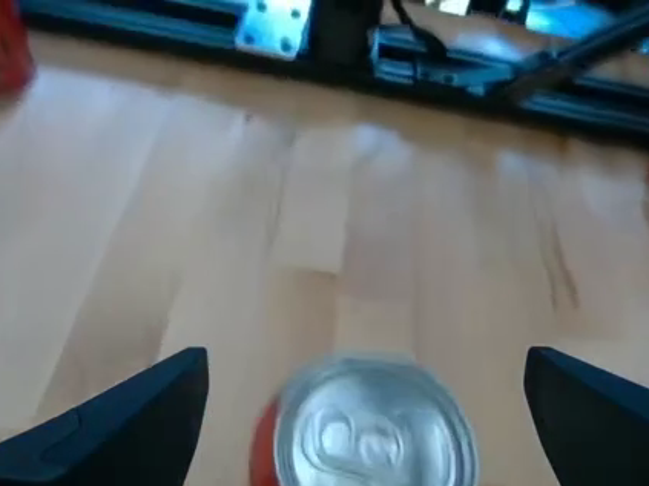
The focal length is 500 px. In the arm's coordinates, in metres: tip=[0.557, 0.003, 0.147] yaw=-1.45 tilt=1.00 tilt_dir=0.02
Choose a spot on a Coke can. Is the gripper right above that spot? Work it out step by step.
Coke can: at (364, 459)
Where the gripper would land: (336, 420)
Error right in the image ~ 0.008 m
Error up in the image ~ -0.010 m
Image right, in the arm's axes = (cos(yaw), sin(yaw)) = (cos(-1.45), sin(-1.45)) = (0.121, -0.993)
Image up, in the arm's axes = (-sin(yaw), cos(yaw)) = (0.993, 0.121)
Move = error right * image right + error up * image up = 0.008 * (0.121, -0.993) + (-0.010) * (0.993, 0.121) = (-0.009, -0.009) m
New position = tip + move = (0.557, 0.003) + (-0.009, -0.009) = (0.548, -0.006) m
Distance to move = sqrt((-0.009)**2 + (-0.009)**2) = 0.013 m
Lined up (within 0.02 m)? 0.013 < 0.02, so yes
